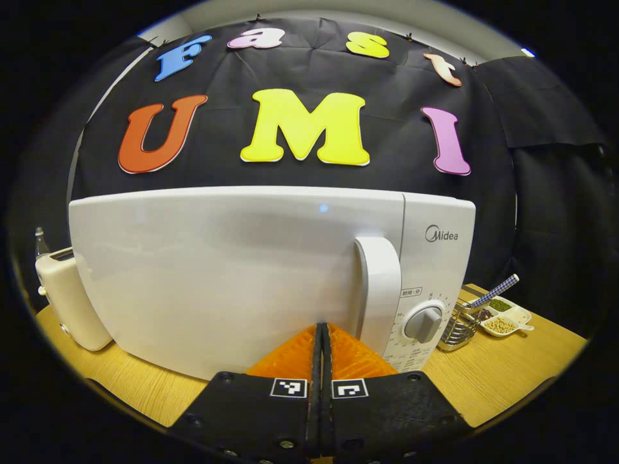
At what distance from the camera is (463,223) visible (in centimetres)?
11.7

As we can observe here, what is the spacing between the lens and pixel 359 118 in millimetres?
508

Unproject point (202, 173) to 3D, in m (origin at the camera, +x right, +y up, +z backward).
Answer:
(-0.291, 0.178, -0.484)

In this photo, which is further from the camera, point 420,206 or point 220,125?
point 220,125

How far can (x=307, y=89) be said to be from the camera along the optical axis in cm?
49.3

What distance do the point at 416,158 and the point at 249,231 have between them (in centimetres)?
58.1

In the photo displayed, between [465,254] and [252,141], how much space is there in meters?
0.544

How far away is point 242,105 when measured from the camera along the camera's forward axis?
47.9 cm

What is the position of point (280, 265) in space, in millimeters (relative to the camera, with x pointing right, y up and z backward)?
(-17, -22, -120)

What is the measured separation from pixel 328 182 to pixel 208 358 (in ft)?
1.590

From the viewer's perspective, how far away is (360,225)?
0.117 m

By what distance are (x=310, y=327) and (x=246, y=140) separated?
532 millimetres

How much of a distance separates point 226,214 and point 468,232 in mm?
165

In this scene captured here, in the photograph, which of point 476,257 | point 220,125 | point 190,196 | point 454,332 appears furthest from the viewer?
point 476,257

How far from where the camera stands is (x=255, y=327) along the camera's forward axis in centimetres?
12.7

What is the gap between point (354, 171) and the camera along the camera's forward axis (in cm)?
51.2

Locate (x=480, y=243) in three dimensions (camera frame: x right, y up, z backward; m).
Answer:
(0.619, -0.047, -0.562)

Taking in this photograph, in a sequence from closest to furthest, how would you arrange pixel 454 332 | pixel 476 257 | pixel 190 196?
pixel 190 196 → pixel 454 332 → pixel 476 257

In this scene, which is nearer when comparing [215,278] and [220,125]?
[215,278]

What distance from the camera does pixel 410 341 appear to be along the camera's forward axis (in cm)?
12.9

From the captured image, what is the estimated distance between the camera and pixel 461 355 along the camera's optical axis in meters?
0.183

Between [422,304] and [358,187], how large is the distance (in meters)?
0.437

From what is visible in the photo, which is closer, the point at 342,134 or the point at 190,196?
the point at 190,196
